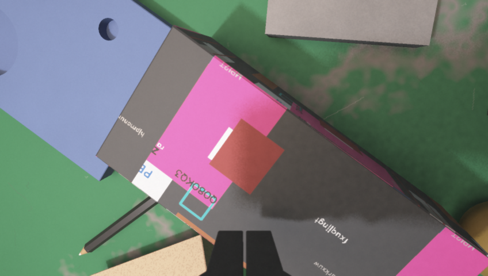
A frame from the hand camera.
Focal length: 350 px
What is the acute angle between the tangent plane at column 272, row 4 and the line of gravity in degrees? 90
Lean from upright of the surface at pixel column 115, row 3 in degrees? 90
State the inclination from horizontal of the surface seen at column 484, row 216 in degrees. 76
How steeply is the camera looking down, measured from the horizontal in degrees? 75
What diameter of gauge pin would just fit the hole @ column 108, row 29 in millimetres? 13
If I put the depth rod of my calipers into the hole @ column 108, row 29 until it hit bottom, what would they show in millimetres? 9
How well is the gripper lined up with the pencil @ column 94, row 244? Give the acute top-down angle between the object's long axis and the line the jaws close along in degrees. 38
